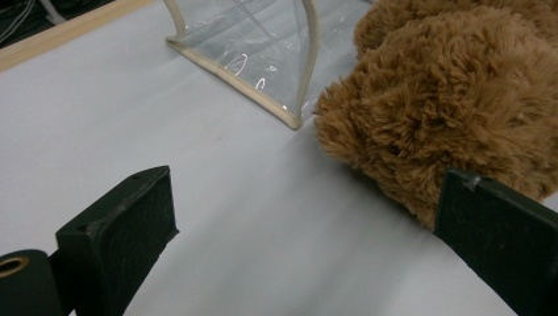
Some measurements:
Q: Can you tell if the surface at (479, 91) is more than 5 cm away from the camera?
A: Yes
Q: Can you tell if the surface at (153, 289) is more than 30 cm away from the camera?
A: No
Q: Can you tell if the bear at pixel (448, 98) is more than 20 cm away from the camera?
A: No
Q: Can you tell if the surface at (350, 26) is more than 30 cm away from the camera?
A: Yes
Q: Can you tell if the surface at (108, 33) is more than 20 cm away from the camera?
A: Yes
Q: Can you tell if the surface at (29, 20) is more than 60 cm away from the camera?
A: Yes
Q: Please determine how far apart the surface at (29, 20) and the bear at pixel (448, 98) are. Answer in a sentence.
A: The segment joining the surface at (29, 20) and the bear at pixel (448, 98) has a length of 211.4 cm.
